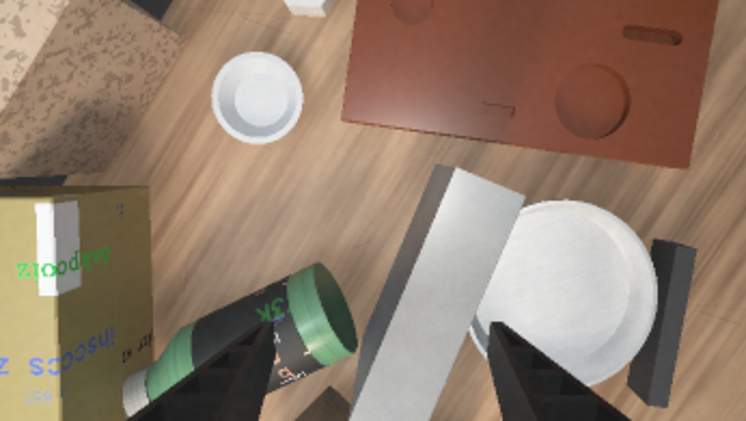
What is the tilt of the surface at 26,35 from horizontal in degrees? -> 0
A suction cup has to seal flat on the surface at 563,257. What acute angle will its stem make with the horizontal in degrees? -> 90
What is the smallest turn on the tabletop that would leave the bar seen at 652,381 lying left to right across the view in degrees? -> 82
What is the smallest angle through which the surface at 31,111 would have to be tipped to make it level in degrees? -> 90
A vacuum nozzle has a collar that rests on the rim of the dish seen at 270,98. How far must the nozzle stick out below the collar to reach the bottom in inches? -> 0.3
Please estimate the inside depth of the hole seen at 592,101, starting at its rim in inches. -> 0.3
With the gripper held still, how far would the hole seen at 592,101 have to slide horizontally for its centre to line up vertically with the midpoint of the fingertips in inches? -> 5.7
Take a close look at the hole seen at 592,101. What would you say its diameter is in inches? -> 1.6
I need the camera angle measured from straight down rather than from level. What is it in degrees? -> 7
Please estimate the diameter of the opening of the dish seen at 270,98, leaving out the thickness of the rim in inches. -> 1.7
